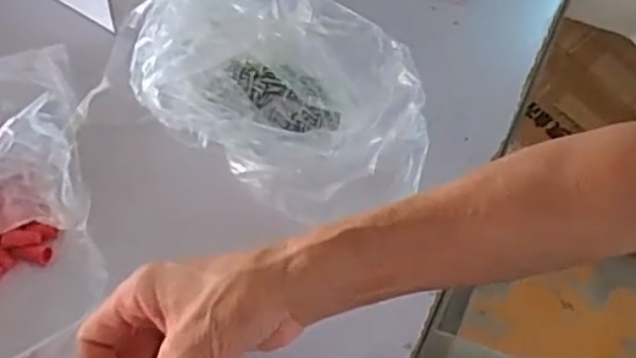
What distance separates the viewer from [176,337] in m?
0.379

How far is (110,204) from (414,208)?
0.257 m

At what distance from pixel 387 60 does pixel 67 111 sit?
10.41 inches

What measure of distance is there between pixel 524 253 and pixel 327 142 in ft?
0.608

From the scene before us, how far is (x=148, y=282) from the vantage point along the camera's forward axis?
0.406m

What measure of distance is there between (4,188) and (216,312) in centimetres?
19.8

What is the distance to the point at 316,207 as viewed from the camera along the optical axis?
1.652 feet

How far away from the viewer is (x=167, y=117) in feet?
1.683

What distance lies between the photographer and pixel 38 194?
48.9 centimetres

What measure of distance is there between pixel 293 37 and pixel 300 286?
25.2cm

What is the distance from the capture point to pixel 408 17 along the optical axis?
2.157ft

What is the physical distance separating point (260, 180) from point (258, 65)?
123 millimetres

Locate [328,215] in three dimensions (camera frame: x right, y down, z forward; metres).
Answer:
(0.010, 0.025, 0.500)

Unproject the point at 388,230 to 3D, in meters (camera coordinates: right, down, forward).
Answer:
(0.041, 0.028, 0.386)

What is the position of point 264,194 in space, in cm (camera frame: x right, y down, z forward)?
(-3.6, 1.0, 51.4)

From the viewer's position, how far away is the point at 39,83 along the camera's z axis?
0.583 m

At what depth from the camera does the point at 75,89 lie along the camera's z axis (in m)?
0.603

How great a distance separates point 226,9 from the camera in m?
0.548
